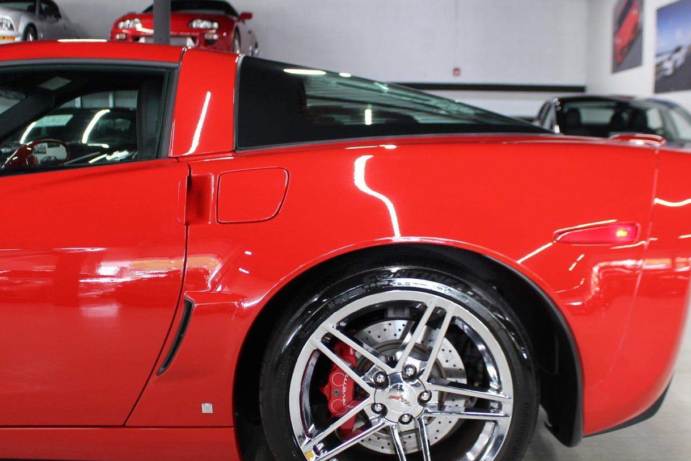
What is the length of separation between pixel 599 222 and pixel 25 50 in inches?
57.5

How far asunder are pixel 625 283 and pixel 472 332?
0.35 metres

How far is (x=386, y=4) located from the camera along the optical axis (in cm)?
1647

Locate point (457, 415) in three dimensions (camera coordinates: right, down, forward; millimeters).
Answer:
(253, 421, 1575)

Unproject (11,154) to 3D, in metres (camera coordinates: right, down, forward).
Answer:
(-0.83, -0.19, 1.70)

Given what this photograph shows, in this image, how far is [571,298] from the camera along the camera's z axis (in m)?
1.55

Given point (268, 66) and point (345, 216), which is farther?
point (268, 66)

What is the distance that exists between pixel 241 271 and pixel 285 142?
34cm

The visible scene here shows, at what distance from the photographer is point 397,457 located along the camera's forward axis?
1580 millimetres

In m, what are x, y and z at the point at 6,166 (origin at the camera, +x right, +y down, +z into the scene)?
(-0.83, -0.16, 1.68)

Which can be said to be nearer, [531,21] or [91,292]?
[91,292]

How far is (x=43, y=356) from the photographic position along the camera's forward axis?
152 centimetres

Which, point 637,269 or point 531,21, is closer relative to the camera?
point 637,269

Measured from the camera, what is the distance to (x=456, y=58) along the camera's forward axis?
54.1ft

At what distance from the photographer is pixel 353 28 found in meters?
16.5

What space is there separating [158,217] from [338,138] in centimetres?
47

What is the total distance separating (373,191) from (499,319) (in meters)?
0.39

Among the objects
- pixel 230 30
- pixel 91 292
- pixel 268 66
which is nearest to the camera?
pixel 91 292

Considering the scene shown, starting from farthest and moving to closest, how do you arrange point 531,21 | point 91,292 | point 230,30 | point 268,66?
point 531,21 > point 230,30 > point 268,66 > point 91,292

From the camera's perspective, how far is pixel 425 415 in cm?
158

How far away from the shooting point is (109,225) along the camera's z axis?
153cm

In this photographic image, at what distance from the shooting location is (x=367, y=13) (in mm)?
16454

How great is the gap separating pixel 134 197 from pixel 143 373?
0.39 metres
